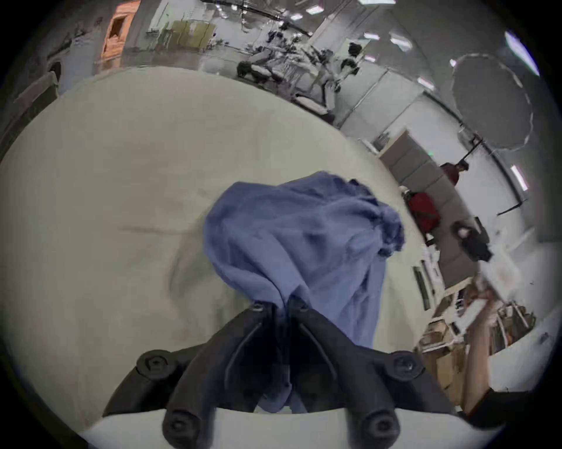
- Would the point at (165, 128) be farther from the viewpoint than the point at (208, 124)? Return a boolean.
- false
- Depth reading at the point at (137, 240)? A rough figure will do. Tell me briefly.
- 13 cm or so.
- The point at (407, 243) is how far from the point at (170, 179)? A rough figure will do. Tell me briefly.
- About 72 cm, straight-line.
- Kindly provide the distance between the point at (416, 246) and the point at (165, 128). A rough figure will do. Tell me briefly.
- ~93 cm
- Please report the distance between the lens and the point at (295, 109). A rough figure will do. Tell me briefly.
- Maybe 70 cm.
- Can you tell me which is farther away, the point at (170, 179) or the point at (416, 246)? Tell me briefly.
- Farther: the point at (416, 246)
